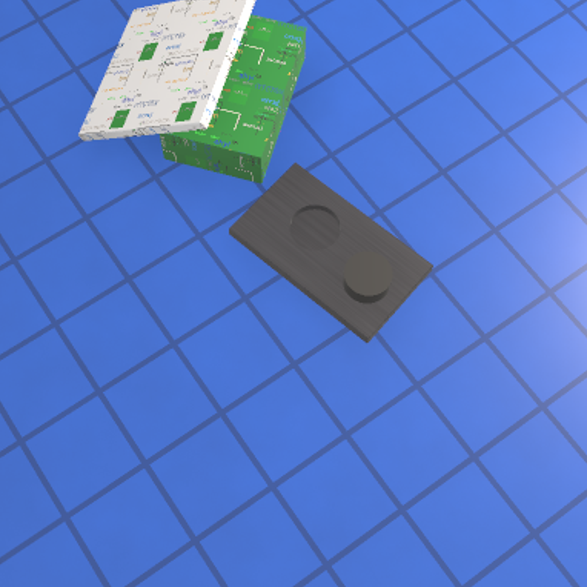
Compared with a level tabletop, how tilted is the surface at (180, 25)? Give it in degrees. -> About 31 degrees
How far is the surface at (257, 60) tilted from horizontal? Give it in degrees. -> About 0 degrees
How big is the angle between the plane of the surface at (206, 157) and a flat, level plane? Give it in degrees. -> About 90 degrees
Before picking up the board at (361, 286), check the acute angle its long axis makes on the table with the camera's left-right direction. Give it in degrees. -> About 41 degrees
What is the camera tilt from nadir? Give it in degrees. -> About 23 degrees
